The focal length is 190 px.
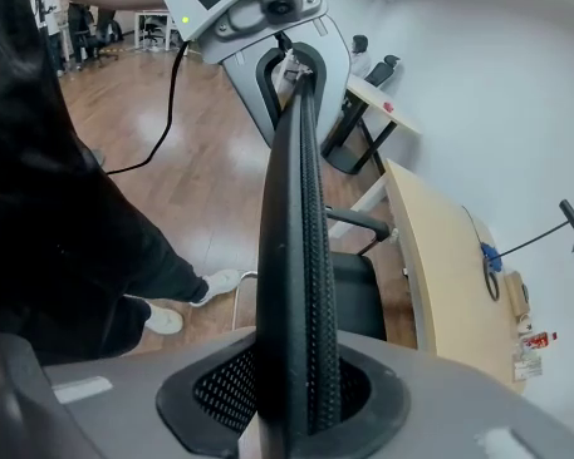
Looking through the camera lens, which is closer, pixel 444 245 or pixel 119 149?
pixel 444 245

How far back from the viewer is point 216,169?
4.411 feet

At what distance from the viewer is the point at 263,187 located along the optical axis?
1.42 m

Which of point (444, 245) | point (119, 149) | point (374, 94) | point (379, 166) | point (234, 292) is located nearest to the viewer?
point (444, 245)

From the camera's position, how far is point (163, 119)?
56.49 inches

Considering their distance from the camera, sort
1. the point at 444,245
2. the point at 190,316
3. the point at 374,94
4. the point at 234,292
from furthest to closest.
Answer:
the point at 374,94 → the point at 234,292 → the point at 190,316 → the point at 444,245

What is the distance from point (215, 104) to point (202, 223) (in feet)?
5.00

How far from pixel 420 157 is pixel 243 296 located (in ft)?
6.87

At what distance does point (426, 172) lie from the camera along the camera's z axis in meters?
1.58

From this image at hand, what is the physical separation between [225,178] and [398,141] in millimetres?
2075

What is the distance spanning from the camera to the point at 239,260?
1.08m

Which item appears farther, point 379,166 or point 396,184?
point 379,166

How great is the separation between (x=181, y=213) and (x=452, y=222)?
1.44 m

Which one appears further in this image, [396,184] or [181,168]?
[181,168]

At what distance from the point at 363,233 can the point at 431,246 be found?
1083 mm

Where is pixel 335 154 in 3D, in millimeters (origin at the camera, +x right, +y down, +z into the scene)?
(555, -850, 2035)

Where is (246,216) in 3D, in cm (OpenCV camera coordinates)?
(-26.9, -8.9, 124.6)

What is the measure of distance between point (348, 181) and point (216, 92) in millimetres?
1903

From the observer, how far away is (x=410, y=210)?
1.816 ft

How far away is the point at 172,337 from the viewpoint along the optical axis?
756 millimetres

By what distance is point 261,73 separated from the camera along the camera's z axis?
0.464 feet

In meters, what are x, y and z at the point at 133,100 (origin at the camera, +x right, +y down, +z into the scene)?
(-1.603, -1.364, 1.437)

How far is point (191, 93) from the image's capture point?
178.7 cm
